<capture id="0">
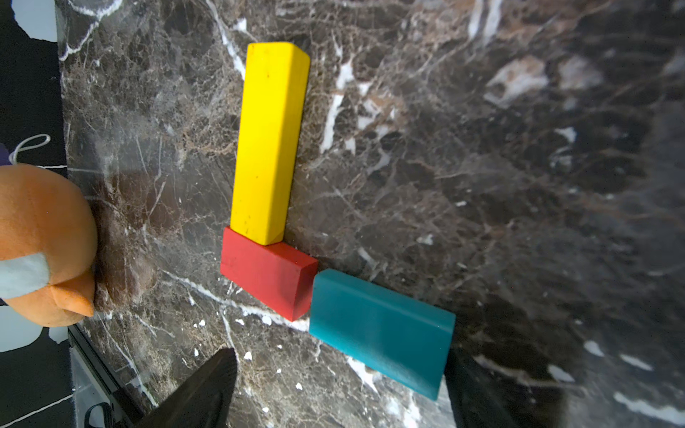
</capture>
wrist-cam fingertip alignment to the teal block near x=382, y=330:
1.7 cm to the right / 0.9 cm up
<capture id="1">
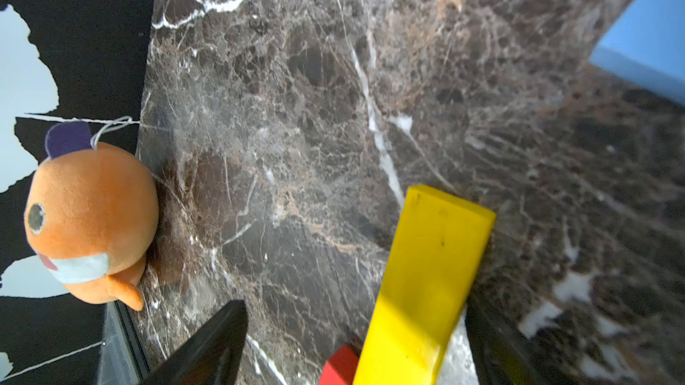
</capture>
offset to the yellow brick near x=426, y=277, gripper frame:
2.6 cm to the right / 1.3 cm up / 0.3 cm forward
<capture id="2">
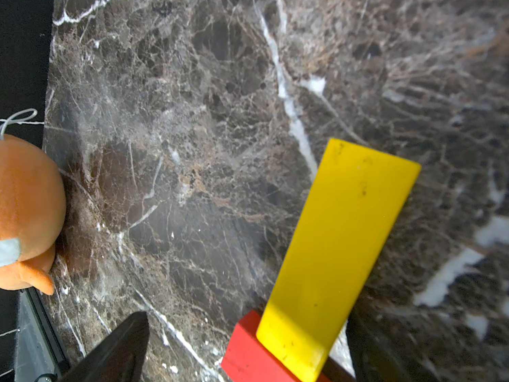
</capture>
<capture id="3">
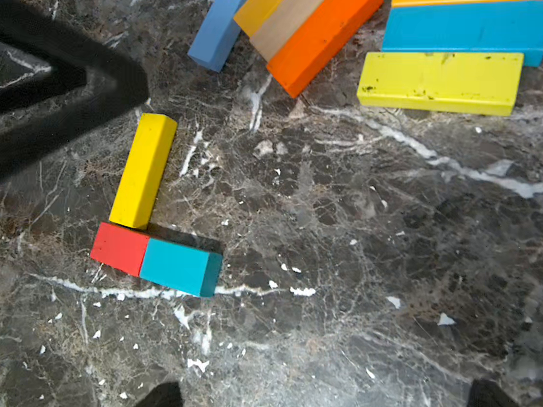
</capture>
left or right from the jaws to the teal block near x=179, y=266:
left
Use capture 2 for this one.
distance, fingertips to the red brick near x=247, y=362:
3.2 cm
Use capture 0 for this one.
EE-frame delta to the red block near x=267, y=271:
3.9 cm to the left / 0.8 cm up / 3.9 cm forward
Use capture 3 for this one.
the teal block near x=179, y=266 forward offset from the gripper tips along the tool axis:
12.9 cm
